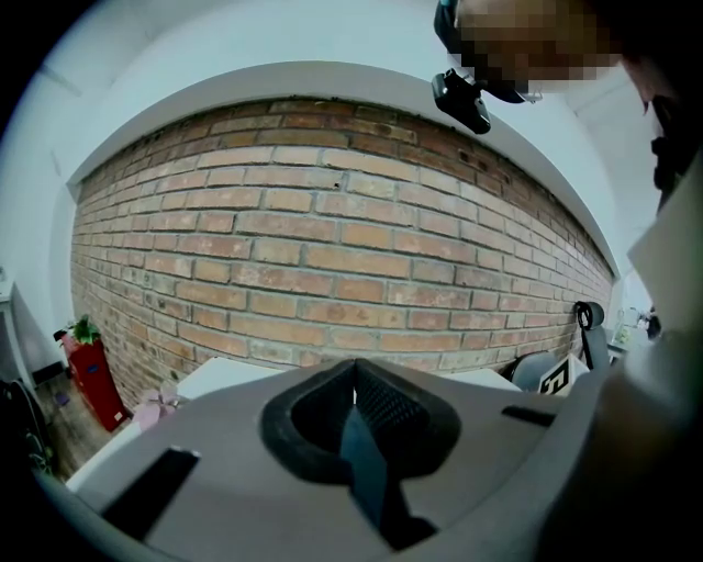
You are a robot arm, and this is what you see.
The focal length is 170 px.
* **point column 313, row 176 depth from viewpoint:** 32.9 cm
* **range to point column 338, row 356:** 35.9 cm
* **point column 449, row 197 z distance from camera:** 36.0 cm
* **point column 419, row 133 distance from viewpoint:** 34.0 cm
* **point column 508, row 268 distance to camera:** 39.1 cm
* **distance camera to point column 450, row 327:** 38.1 cm
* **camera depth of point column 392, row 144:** 33.7 cm
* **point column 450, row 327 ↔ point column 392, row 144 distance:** 48.6 cm
